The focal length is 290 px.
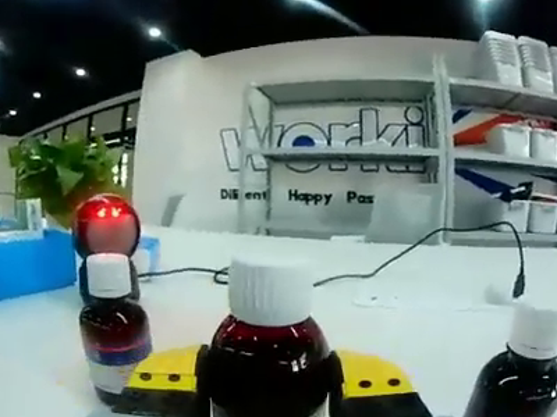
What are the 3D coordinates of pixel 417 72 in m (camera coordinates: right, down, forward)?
(1.284, -1.261, 2.318)

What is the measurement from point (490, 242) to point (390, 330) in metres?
2.018

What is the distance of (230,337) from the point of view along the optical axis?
92 millimetres

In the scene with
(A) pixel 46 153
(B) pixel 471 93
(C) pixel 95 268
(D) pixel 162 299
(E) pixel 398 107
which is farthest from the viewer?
(E) pixel 398 107

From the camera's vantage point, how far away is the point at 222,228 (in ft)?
9.359

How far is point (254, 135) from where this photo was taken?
2.608 m

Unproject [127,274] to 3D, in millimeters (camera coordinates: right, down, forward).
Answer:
(-91, 40, 159)

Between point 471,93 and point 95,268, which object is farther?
point 471,93

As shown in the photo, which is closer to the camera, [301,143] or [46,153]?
[46,153]

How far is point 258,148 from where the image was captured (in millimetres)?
2358

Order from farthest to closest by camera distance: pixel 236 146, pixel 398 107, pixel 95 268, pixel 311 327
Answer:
pixel 236 146
pixel 398 107
pixel 95 268
pixel 311 327

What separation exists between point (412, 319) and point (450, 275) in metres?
0.244

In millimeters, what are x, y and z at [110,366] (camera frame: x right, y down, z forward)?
(-100, 94, 136)

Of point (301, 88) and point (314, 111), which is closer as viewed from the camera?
point (301, 88)

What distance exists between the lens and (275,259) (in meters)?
0.095

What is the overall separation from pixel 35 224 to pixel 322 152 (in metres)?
2.109

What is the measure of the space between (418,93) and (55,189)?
8.119 feet

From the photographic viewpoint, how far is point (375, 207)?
1687 mm

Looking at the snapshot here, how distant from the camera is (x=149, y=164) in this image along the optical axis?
9.478 feet

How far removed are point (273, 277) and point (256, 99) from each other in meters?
2.824

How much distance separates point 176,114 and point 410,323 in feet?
9.714

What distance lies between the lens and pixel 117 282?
152 mm

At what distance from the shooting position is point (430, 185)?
5.583ft
